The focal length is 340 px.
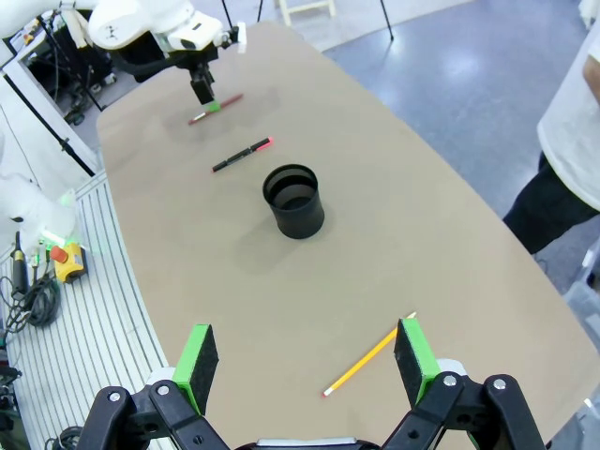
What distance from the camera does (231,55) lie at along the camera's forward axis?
0.832 meters

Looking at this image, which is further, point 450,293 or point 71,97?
point 71,97

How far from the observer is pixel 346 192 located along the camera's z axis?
590 millimetres

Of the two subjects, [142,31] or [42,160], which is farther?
[42,160]

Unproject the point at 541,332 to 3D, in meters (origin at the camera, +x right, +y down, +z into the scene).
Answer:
(0.382, 0.158, 0.428)

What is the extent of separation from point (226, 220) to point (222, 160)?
141 millimetres

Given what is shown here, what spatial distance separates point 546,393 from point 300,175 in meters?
0.527

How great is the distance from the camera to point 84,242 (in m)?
0.817

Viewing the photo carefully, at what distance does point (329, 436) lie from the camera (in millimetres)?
424

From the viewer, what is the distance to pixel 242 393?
0.470m

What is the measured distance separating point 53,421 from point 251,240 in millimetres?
717

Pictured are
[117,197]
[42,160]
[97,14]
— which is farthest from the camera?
[42,160]

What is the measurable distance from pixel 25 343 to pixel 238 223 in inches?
29.85

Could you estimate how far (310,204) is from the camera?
490mm

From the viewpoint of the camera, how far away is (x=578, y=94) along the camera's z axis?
19.20 inches

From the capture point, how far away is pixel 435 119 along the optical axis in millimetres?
1820

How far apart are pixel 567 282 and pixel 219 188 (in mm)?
1621

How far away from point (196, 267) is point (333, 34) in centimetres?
241.4

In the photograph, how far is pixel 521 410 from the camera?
7.2 cm

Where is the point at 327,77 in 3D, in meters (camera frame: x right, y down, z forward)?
(0.062, -0.359, 0.727)

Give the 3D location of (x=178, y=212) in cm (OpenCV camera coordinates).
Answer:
(-23.6, -4.0, 62.8)

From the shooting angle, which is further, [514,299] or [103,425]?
[514,299]

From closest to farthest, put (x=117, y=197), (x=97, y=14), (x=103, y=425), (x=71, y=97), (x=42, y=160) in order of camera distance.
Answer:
(x=103, y=425) < (x=97, y=14) < (x=117, y=197) < (x=42, y=160) < (x=71, y=97)
